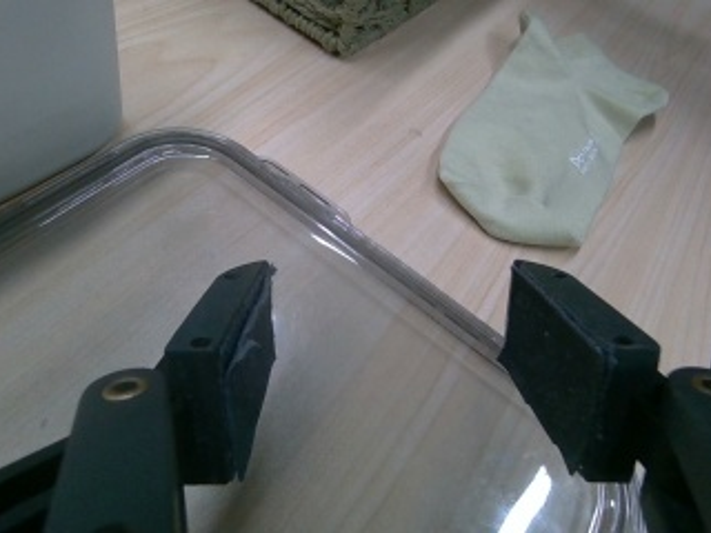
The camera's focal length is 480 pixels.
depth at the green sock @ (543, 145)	23.3 centimeters.
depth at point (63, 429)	11.8 centimeters.
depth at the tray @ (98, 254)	14.4 centimeters.
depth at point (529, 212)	20.3 centimeters.
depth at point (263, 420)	13.2 centimeters.
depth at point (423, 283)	17.0 centimeters.
